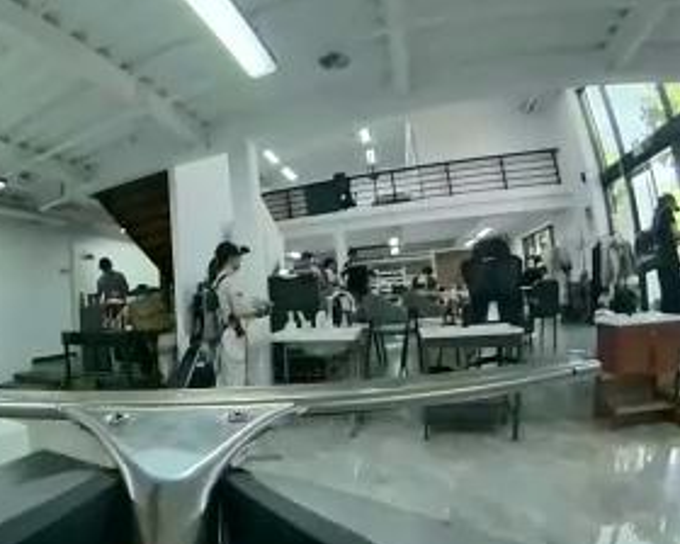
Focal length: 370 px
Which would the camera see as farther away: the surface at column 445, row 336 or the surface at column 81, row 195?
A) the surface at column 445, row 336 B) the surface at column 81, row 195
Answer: B)
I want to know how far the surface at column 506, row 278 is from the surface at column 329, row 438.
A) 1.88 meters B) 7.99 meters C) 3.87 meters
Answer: A)
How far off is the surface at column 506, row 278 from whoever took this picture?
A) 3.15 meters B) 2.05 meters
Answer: A)
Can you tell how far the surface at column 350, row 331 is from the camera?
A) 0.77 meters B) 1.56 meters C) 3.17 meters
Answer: C)
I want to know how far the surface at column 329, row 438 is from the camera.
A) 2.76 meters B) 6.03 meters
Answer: A)
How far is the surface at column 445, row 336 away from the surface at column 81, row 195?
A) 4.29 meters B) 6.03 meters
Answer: A)
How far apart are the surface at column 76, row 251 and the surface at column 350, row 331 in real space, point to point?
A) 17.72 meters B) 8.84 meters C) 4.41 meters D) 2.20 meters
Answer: C)
